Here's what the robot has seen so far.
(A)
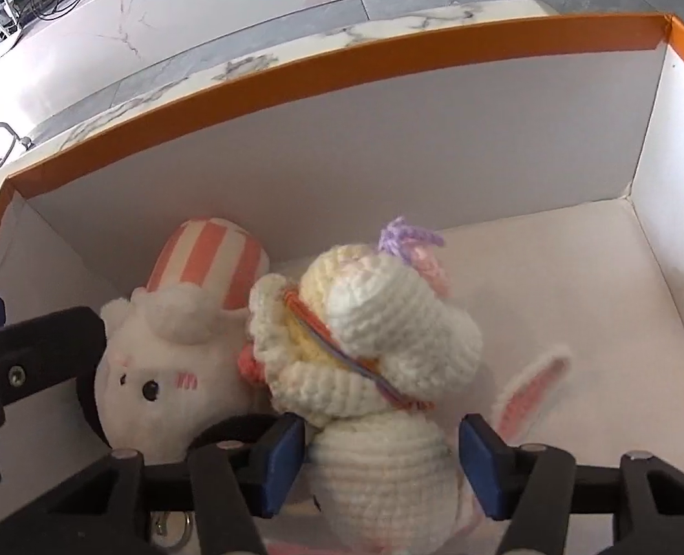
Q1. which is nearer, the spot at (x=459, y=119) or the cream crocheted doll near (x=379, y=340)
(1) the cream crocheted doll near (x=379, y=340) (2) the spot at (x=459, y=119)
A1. 1

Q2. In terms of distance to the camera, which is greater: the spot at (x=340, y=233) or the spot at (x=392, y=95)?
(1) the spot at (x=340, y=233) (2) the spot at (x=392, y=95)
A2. 1

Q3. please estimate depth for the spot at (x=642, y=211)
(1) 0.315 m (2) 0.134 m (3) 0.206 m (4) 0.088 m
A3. 3

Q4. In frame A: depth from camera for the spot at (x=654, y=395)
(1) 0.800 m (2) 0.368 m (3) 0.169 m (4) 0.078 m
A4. 3

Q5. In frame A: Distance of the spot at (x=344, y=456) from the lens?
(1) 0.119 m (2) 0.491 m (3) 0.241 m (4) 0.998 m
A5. 1

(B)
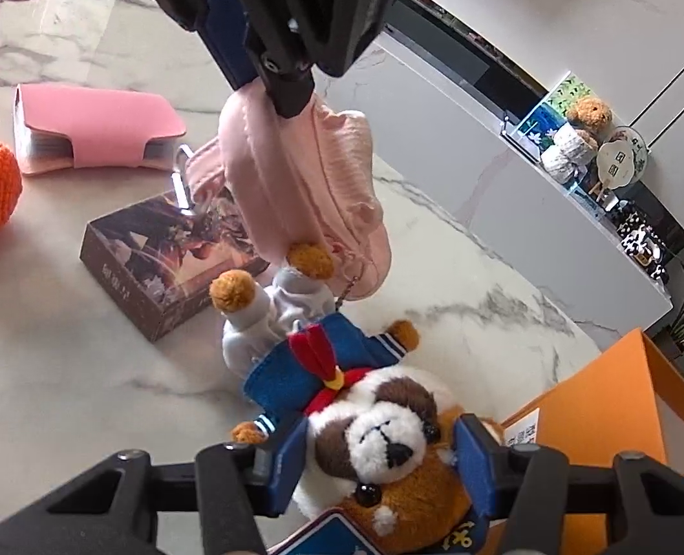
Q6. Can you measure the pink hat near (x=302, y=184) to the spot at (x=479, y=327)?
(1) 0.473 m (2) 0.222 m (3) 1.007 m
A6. 2

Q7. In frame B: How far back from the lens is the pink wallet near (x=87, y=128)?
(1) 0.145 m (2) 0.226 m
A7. 2

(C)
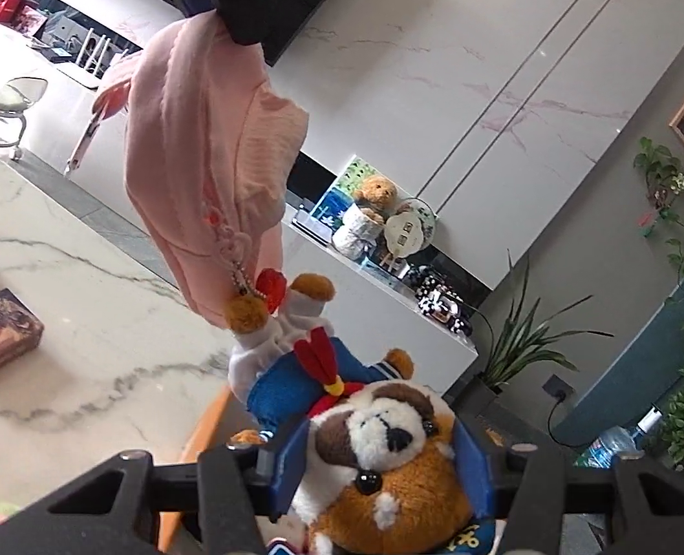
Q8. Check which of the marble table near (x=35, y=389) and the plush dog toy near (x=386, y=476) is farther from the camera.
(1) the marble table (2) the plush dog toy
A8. 1

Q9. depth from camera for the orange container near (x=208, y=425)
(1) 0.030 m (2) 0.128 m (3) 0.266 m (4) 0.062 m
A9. 3

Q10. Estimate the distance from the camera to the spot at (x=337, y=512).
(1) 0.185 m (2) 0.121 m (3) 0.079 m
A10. 2

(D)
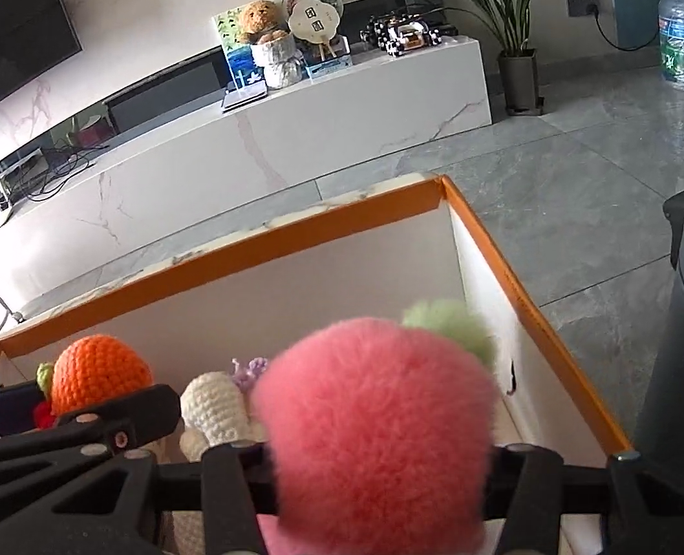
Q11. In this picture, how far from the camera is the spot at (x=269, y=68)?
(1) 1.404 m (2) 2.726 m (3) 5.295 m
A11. 1

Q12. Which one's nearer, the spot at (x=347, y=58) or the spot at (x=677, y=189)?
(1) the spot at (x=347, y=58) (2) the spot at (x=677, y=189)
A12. 2

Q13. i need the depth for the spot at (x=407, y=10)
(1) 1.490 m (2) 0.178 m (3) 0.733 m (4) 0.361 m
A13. 1

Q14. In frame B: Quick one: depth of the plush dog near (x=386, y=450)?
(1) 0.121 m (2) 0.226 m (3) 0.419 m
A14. 1

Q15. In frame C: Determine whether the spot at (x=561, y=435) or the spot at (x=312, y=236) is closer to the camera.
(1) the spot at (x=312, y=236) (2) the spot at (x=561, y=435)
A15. 1

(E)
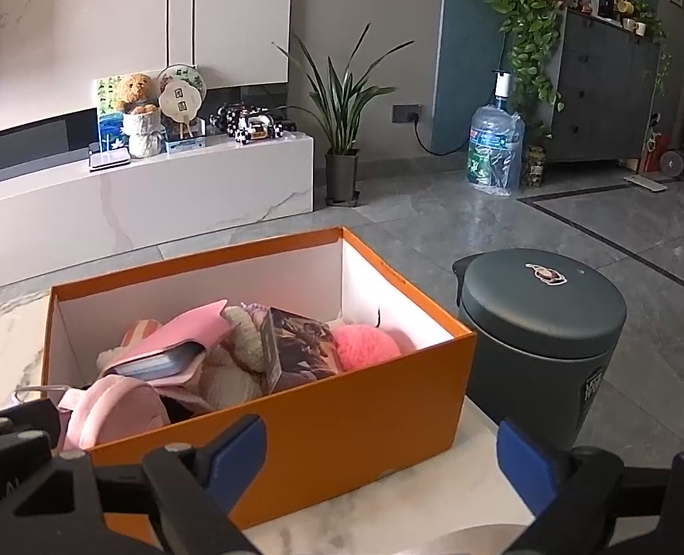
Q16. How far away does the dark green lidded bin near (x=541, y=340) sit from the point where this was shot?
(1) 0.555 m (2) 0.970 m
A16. 1

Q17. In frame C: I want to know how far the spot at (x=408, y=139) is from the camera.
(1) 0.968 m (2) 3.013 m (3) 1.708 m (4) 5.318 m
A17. 3

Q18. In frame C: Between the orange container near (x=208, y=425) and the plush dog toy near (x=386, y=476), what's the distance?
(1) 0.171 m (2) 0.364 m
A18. 1

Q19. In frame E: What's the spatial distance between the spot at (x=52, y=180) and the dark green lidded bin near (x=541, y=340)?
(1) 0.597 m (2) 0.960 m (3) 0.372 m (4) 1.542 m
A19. 4

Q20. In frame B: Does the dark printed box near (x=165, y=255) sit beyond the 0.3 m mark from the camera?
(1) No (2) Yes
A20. 1

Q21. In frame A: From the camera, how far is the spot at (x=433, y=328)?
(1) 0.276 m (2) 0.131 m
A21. 2

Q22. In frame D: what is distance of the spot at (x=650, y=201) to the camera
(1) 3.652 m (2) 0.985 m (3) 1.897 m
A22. 2

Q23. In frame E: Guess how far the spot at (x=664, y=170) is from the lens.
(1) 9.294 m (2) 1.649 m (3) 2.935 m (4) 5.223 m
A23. 3

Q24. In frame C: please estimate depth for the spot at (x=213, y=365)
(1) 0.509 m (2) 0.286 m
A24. 1

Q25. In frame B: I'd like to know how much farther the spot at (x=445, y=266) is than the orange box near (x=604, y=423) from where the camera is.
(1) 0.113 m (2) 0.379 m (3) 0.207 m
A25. 3

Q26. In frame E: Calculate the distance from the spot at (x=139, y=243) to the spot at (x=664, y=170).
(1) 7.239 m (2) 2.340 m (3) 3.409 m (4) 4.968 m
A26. 3

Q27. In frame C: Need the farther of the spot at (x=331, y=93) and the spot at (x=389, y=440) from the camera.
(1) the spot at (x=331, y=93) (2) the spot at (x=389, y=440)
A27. 1

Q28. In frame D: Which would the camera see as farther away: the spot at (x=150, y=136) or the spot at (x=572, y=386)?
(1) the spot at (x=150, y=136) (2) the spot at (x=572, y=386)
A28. 1

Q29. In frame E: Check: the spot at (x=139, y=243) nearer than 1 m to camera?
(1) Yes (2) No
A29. 2

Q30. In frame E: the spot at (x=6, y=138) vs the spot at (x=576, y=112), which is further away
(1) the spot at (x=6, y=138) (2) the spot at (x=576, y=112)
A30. 2

